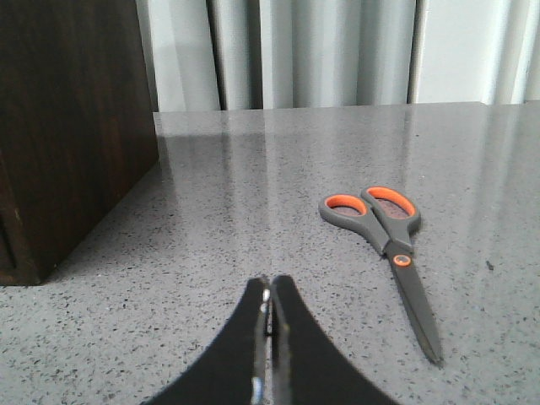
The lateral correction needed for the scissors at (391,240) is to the right.
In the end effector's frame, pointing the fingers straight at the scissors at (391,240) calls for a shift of 3.4 in right and 2.6 in down.
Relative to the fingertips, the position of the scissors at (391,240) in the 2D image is higher.
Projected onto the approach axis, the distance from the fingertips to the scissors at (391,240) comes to 6.6 in.
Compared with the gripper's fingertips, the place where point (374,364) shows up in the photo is lower.
